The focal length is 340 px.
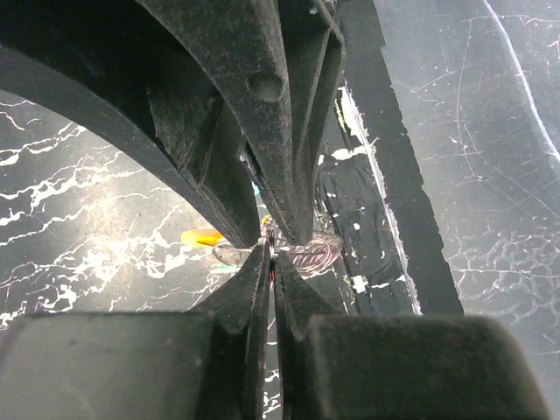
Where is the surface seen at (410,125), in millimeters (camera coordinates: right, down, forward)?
(168, -106, 418)

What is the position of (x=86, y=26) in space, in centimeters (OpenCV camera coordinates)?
(-4.5, -4.5, 8.1)

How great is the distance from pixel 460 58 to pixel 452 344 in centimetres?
49.1

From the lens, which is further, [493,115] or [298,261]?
[493,115]

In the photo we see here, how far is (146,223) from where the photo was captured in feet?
1.356

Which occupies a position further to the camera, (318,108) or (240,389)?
(318,108)

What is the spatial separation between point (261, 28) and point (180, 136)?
5.5 cm

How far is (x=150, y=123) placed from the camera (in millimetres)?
99

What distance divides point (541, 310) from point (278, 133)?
1.576ft

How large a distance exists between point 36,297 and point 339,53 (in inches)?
17.78

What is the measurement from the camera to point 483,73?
1.385ft

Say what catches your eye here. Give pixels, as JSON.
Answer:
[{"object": "keyring", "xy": [308, 255]}]

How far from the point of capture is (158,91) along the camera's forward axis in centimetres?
10.3

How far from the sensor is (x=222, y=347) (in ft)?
0.144

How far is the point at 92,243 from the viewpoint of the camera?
412 millimetres

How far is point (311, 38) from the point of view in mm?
110

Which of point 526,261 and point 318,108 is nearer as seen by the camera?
point 318,108

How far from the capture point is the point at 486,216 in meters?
0.418
